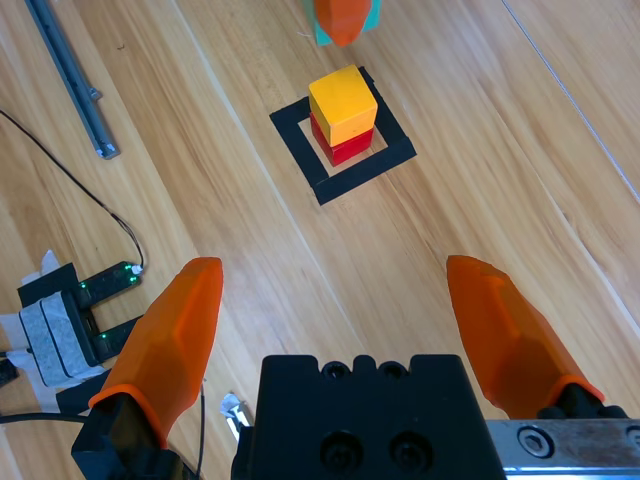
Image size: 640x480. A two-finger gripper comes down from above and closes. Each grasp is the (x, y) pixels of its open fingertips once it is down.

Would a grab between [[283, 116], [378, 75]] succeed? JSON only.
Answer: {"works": true}

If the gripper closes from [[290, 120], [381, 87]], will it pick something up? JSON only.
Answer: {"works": true}

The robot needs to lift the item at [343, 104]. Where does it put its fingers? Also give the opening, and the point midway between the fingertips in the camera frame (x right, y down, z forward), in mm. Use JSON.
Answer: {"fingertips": [[315, 70], [366, 160]], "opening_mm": 90, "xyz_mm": [17, -111, 324]}

